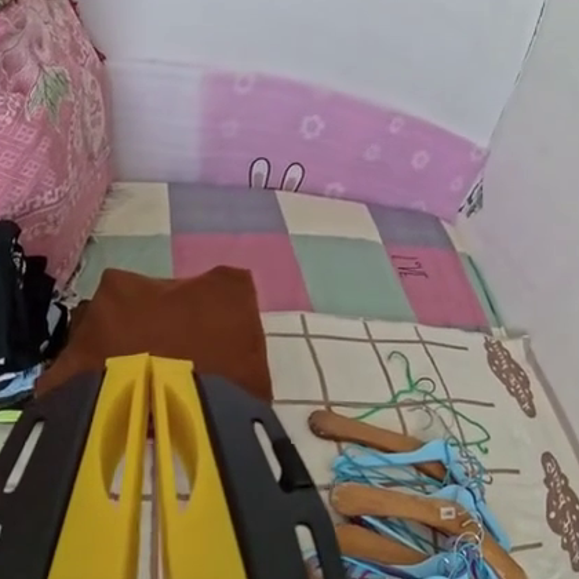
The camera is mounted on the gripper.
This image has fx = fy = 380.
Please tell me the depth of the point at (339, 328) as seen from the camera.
Looks like 0.851 m.
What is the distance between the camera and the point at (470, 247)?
Depth: 1.331 m.
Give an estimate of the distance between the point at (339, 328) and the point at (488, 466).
About 0.423 m, straight-line.
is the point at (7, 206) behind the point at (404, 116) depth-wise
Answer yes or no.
No.
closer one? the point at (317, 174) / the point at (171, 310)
I'd say the point at (171, 310).
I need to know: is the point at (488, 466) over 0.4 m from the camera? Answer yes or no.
Yes.
